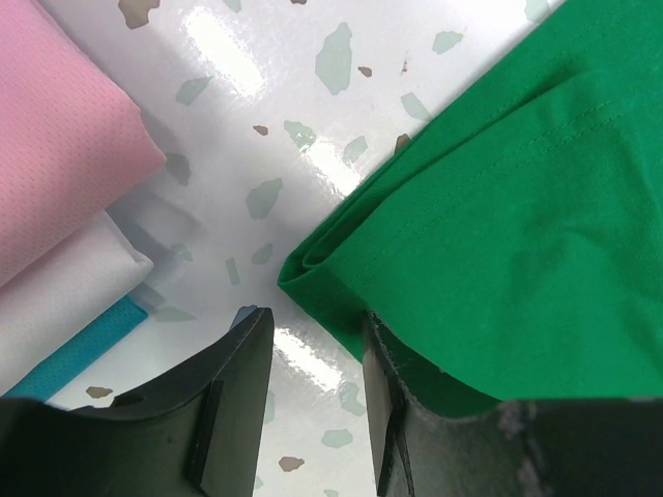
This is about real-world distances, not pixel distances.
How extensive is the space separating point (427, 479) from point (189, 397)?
0.043 meters

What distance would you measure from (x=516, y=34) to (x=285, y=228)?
11.2cm

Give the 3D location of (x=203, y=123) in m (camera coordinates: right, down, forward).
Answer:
(-0.045, -0.043, 0.136)

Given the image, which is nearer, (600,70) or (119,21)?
(119,21)

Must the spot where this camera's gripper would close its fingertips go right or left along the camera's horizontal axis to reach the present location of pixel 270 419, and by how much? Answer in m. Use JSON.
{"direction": "left", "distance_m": 0.021}

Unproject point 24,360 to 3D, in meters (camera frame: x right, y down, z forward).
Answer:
(-0.082, 0.028, 0.104)

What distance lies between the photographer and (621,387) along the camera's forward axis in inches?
7.59

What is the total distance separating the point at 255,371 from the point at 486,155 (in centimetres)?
11.2

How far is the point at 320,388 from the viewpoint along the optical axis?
17.2 centimetres

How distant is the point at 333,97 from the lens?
141 mm

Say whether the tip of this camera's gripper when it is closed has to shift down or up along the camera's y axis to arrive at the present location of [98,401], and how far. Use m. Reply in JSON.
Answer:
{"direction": "down", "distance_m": 0.033}

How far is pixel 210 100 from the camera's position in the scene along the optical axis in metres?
0.134

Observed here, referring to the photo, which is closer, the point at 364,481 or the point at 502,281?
the point at 502,281

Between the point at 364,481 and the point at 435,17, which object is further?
the point at 364,481

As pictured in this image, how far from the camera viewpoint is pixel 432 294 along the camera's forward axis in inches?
6.42

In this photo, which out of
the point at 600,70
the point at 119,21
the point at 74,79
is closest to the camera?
the point at 74,79

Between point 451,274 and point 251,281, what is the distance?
79 mm

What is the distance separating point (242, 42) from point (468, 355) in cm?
15.0

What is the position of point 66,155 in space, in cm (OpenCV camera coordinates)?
(-5.8, -2.1, 8.5)

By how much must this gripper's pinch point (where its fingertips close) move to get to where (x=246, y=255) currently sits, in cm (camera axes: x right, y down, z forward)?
(-2.6, -2.3, 0.2)

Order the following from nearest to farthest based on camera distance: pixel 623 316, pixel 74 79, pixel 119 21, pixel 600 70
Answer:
pixel 74 79
pixel 119 21
pixel 600 70
pixel 623 316

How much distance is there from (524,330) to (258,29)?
0.514 feet

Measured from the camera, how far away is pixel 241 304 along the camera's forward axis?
0.509ft

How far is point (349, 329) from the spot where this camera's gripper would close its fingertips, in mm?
18

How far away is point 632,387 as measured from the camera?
195mm

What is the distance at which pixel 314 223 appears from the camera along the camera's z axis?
0.499ft

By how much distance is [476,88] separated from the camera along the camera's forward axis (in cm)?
14.8
